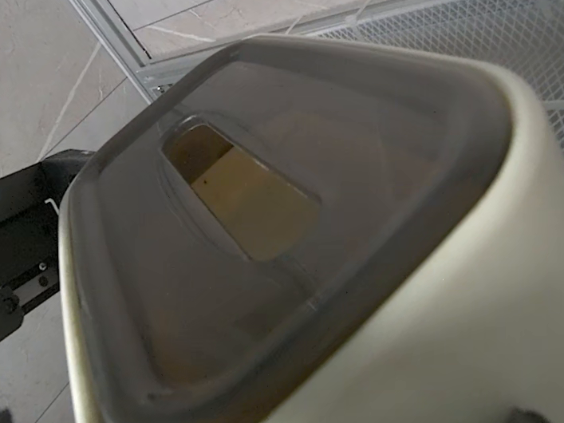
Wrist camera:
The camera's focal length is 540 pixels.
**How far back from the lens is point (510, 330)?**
10.5 centimetres.

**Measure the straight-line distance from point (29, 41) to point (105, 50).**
10.7 centimetres.

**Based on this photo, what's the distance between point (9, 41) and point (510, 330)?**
76.2 centimetres.

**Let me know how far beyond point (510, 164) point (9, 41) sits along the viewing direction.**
59.3 centimetres.

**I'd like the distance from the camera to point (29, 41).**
71.3 centimetres.

